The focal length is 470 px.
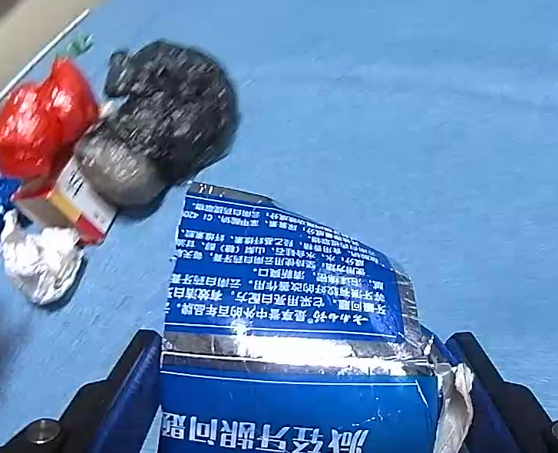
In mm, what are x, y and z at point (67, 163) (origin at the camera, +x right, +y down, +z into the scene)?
(-127, -37, 260)

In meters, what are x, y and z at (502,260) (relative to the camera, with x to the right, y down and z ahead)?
(0.088, 0.014, 0.171)

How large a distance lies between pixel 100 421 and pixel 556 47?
0.951ft

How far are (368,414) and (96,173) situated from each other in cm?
21.8

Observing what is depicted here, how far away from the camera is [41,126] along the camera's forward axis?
236 millimetres

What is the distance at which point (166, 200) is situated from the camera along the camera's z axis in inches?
10.94

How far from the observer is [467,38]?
0.875ft

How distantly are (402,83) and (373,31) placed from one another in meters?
0.074

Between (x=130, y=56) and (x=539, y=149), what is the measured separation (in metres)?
0.241

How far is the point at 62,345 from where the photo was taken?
0.234m

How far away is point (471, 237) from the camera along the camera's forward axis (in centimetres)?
18.3

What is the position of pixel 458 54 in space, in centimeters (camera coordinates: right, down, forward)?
(11.0, -10.6, 26.1)

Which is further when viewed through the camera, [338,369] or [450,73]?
[450,73]

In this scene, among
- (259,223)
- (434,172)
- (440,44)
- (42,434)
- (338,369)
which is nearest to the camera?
(42,434)

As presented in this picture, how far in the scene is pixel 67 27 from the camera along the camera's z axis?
667 millimetres

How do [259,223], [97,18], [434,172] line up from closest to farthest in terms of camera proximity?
[259,223] → [434,172] → [97,18]

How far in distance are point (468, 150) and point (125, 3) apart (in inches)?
23.93

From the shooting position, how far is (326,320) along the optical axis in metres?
0.102

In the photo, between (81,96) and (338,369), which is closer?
(338,369)

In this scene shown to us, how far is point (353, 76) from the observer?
11.16 inches

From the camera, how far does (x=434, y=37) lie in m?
0.279

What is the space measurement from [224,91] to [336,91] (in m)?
0.070

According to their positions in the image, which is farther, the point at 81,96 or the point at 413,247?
the point at 81,96
